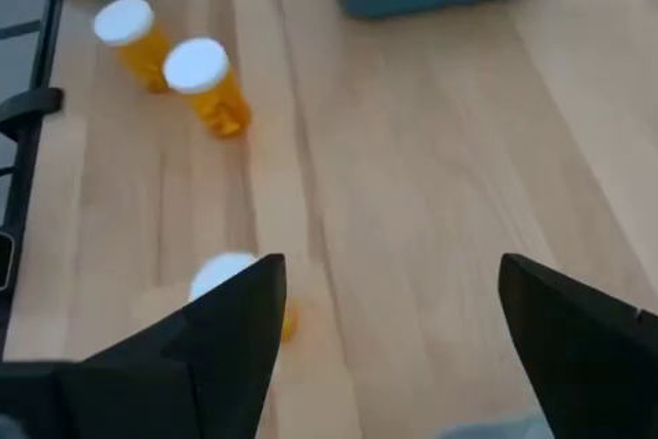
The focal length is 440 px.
Which way does the close white cap at (125,18) travel if it's shoved inward, toward the photo's middle, right or left?
=> Right
I want a half-size crop that includes the bottle at (199,74). Which half do I discard, left or right?
=> Right
If the gripper slid straight sideways into the close white cap at (125,18), which side of the close white cap at (125,18), as the camera sees it, would take the hit, right or left?
=> Right
Scanning this image left to right, as in English, would you reach the bottle at (199,74) after or before the centre?
=> Before
